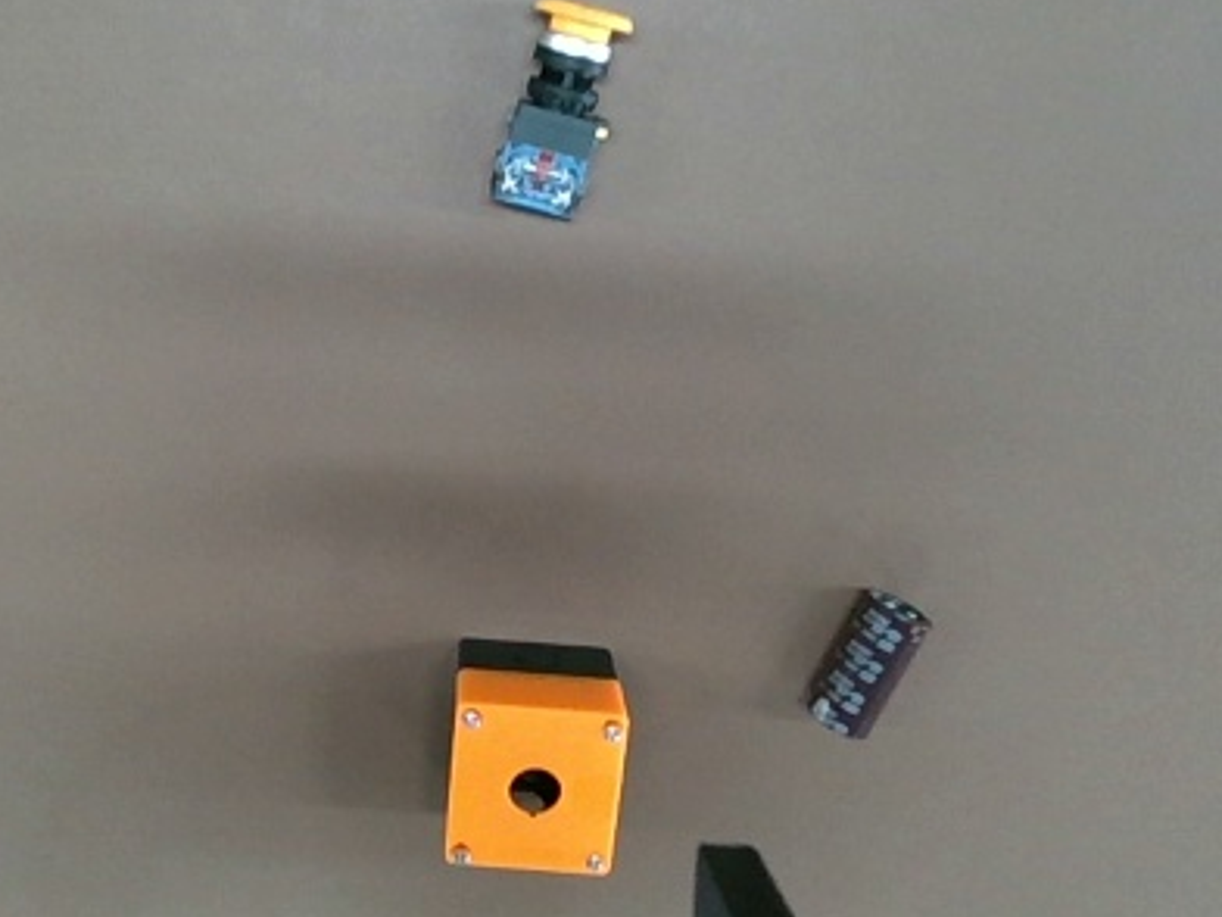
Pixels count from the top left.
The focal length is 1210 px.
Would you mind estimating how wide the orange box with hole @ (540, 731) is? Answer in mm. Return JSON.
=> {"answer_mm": 71}
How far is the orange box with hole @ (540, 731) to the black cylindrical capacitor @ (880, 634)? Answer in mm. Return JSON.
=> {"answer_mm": 157}
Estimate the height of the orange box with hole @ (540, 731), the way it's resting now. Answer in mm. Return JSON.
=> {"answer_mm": 63}
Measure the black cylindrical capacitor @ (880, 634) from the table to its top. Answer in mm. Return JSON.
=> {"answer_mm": 29}
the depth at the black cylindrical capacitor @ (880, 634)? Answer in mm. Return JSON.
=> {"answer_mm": 527}
